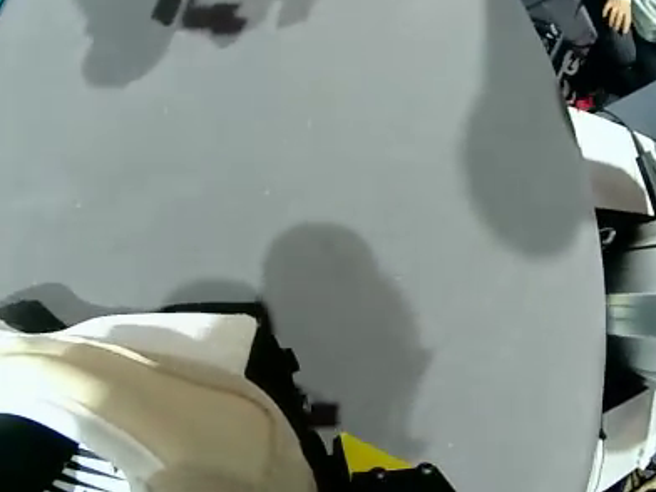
(1) How far would I have to move to get from the surface at (325, 181) to the surface at (255, 228) in a straight line? [meters]
Solution: Close to 0.053 metres.
(2) How far would I have to move to get from the surface at (576, 385) to the surface at (409, 313) in a straight line? [meters]
Solution: Close to 0.179 metres.
(3) How far would I have to move to get from the surface at (516, 74) to the surface at (360, 385) in a straight line? [meters]
Solution: Close to 0.300 metres.
(4) Tell me if the surface at (325, 181) is farther away than the surface at (516, 74).
Solution: no
(5) Find the distance between the surface at (576, 385) and the camera. [meters]
Solution: It's about 0.233 metres away.
(6) Depth of the surface at (360, 385) from the viewer? [meters]
Solution: 0.208 metres.
(7) What's the distance from my viewpoint to the surface at (255, 228)? [meters]
Solution: 0.214 metres, roughly.
(8) Need depth of the surface at (181, 99) from the camera. [meters]
Solution: It's about 0.220 metres away.
